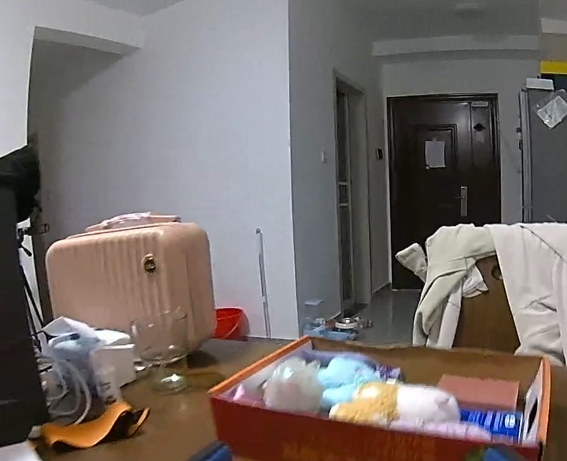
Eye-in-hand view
[request] Work out how far point (254, 281) is from the camera's viewpoint. (in m) Tell me briefly.
[reply] Roughly 3.21 m from the viewpoint.
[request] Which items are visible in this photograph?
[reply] A pink suitcase, a clear glass, an open box of assorted items, white cables, a light-coloured garment, a red bucket and a dark door are visible.
[request] closest to cam between point (504, 196) and the pinkish block near (479, 390)? Tell me briefly.
[reply] The pinkish block near (479, 390) sits closer.
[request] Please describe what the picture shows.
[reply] The picture shows an indoor room with a brown table holding an open box of soft items, a glass and a pink suitcase, with a dark door in the background.
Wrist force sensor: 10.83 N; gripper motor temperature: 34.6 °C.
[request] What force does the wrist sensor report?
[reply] 10.83 N
[request] How far back from the lens is the point near (99, 426), in m? Tell me briefly.
[reply] 0.52 m from the camera.
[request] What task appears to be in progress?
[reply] Possibly sorting or packing items in a box.
[request] From this vantage point, how far off is the red box near (376, 455), in m? Tell me briefly.
[reply] 0.36 m or so.
